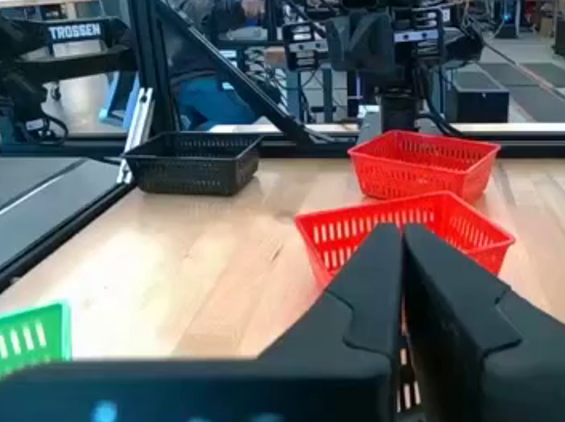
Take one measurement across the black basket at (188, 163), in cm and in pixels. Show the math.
True span ≈ 16.5 cm
Edge pixels: (127, 161), (256, 165)
Span in pixels = √((256 − 127)² + (165 − 161)²) = 129 px
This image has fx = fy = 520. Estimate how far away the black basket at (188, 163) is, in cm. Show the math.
Depth = focal length × true span / span in pixels = 520 × 16.5 / 129 = 66.5 cm
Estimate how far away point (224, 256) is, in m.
0.505
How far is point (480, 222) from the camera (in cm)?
44.8
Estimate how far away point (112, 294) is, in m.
0.445
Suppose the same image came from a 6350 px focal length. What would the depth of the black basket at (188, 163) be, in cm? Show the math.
Depth = focal length × true span / span in pixels = 6350 × 16.5 / 129 = 812.2 cm
